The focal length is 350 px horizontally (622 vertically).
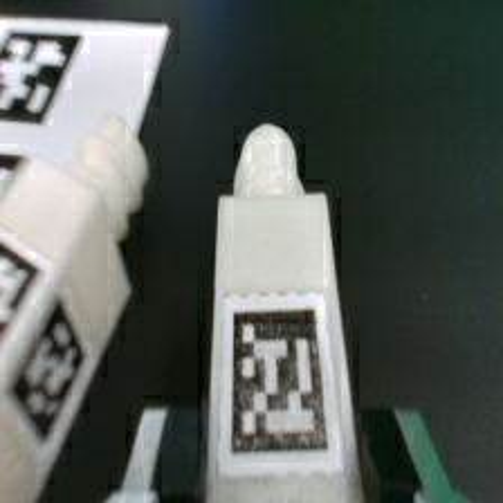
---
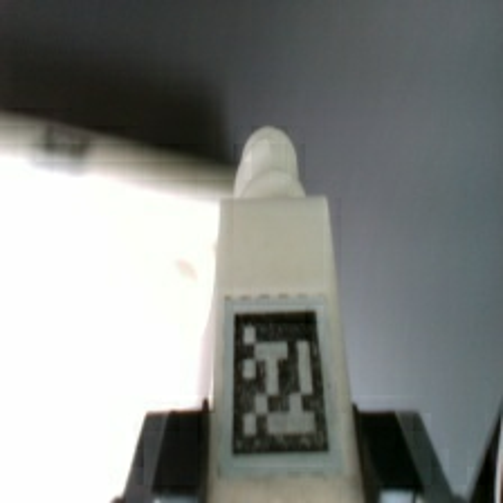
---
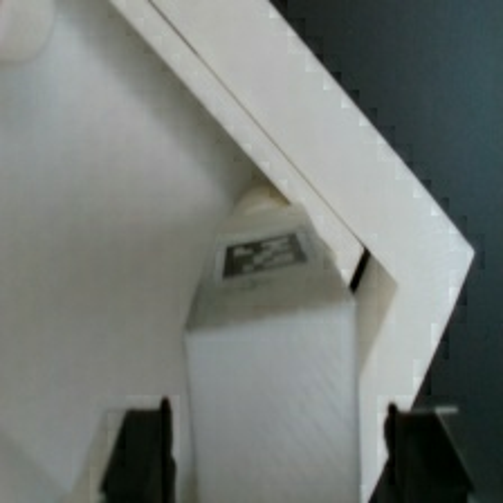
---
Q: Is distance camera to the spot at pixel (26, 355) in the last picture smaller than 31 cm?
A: Yes.
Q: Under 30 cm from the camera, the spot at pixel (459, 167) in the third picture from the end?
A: Yes.
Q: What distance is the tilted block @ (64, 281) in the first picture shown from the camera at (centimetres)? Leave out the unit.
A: 10.7
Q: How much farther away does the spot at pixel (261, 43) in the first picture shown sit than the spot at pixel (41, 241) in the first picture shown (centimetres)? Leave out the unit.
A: 9.4
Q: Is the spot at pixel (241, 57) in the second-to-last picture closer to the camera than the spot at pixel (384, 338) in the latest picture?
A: No.
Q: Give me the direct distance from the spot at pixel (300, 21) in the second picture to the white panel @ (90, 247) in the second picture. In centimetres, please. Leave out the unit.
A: 12.9
